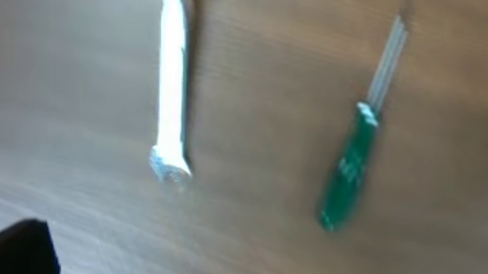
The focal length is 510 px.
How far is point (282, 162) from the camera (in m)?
0.299
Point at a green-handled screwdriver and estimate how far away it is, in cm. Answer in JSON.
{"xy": [351, 169], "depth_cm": 28.5}
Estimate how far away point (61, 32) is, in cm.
29.6
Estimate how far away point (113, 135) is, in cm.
29.9
